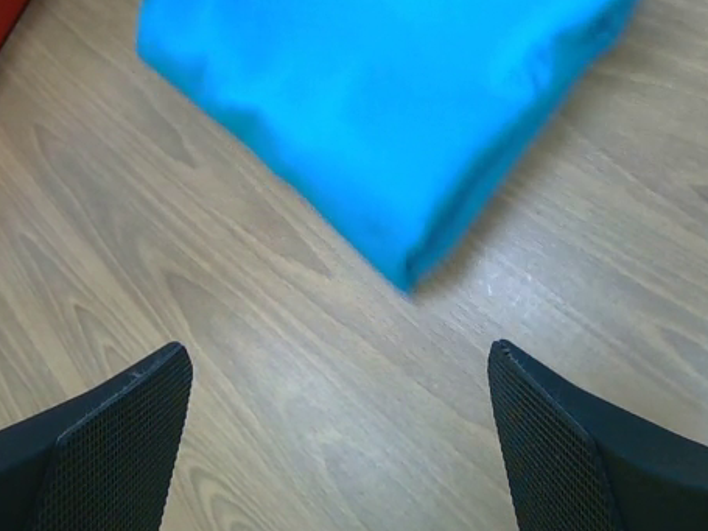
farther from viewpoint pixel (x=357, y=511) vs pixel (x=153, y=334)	Pixel (x=153, y=334).
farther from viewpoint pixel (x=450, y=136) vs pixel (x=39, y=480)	Pixel (x=450, y=136).
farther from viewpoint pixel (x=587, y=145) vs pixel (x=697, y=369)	Pixel (x=587, y=145).
